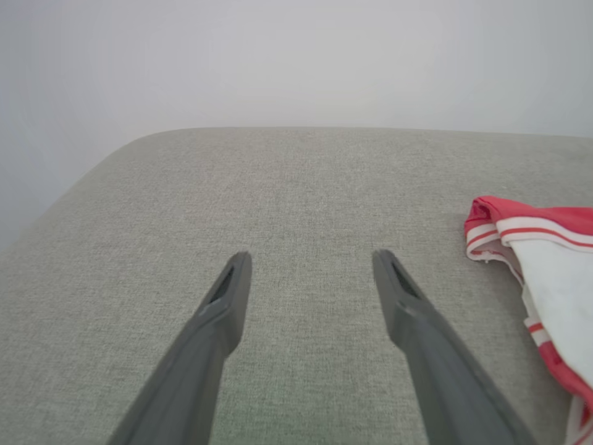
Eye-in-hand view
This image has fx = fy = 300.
Question: Depth of point column 354, row 183 from the viewer, in cm?
Answer: About 28.5 cm.

Question: Point column 376, row 365 and point column 298, row 78: which one is nearer to the camera?
Answer: Pretty sure it's point column 376, row 365.

Question: How far into the scene is point column 155, row 217, counting from the camera, in cm?
Answer: Maybe 27.7 cm.

Question: I need the actual distance from point column 155, row 217 to point column 354, row 183, not the on-screen one. Use cm.
Answer: About 18.2 cm apart.

Question: What is the true 3D distance from point column 298, row 78 to point column 230, row 39, in cm?
Answer: I get 12.4 cm.

